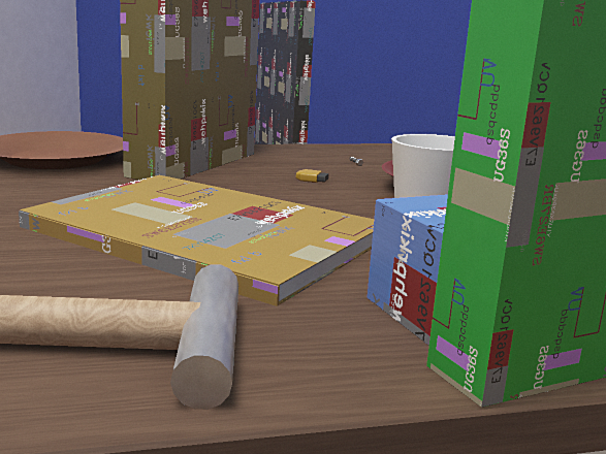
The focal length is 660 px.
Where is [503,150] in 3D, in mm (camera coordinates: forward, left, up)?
(282, -82, 32)

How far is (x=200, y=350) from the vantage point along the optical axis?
0.29 meters

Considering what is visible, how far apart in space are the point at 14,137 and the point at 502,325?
675 millimetres

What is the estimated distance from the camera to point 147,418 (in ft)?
0.92

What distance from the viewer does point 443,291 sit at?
325mm

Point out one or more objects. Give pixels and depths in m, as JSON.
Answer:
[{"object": "hammer", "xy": [43, 324], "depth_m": 0.320}, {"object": "plug", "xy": [312, 175], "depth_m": 0.708}, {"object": "plate", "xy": [51, 149], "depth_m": 0.791}]

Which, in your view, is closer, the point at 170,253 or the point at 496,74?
the point at 496,74

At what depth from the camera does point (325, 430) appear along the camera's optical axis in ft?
0.94

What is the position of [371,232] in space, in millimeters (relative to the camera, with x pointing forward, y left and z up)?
(507, -51, -4)

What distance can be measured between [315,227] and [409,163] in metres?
0.09

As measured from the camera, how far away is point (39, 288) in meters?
0.40

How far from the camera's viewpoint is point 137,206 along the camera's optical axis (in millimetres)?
537

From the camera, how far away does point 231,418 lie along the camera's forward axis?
28.6 centimetres

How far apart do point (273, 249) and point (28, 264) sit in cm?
16.7

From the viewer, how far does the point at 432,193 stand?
0.52m

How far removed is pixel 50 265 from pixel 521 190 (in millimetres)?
308

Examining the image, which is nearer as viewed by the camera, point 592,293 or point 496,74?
point 496,74
